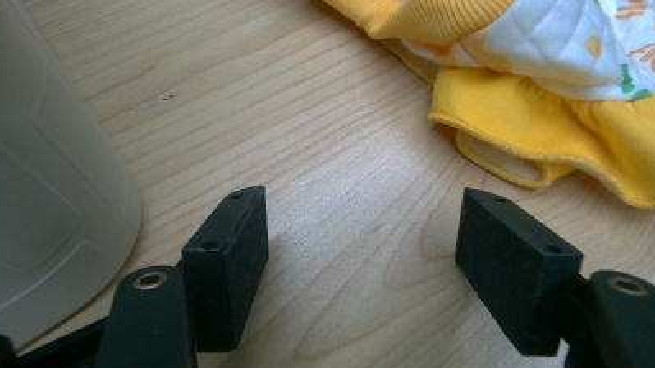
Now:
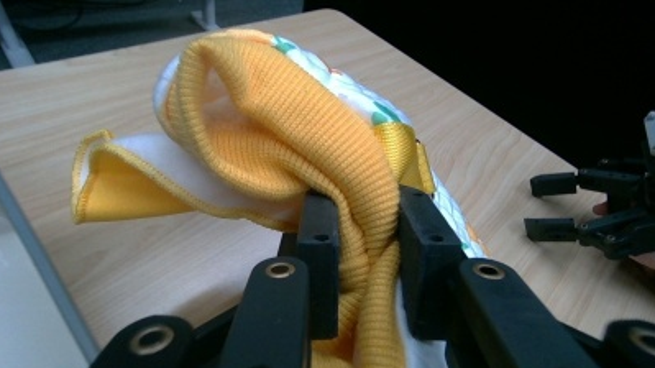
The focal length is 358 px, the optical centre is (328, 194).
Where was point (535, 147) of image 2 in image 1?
out of view
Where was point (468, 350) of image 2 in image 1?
on the gripper
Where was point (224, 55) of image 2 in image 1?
out of view
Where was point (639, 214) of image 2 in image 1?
out of view
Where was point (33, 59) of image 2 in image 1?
out of view
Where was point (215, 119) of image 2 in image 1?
out of view
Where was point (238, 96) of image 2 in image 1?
out of view
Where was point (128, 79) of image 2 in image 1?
out of view
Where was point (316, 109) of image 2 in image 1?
out of view
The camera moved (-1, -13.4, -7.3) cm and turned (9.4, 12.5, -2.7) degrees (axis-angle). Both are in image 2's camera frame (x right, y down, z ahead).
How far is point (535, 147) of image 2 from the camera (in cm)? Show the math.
In image 1: out of view, so can't triangulate
Depth by eye ≈ 44.6 cm
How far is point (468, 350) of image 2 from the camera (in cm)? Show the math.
In image 1: it moves with the camera, so can't triangulate
Depth by eye ≈ 6.9 cm
